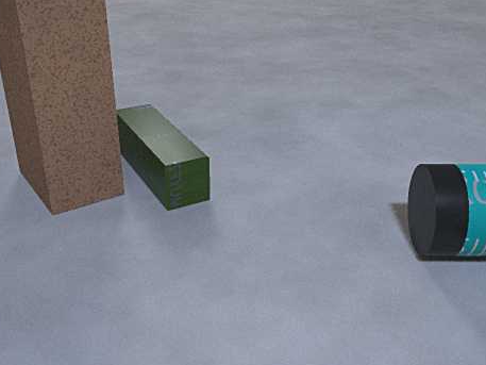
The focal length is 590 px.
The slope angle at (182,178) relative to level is 90 degrees.
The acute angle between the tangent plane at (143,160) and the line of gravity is 0 degrees.
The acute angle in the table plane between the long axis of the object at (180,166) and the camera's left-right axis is 61 degrees.
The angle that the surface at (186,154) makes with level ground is 1 degree.
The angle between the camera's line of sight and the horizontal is 29 degrees.
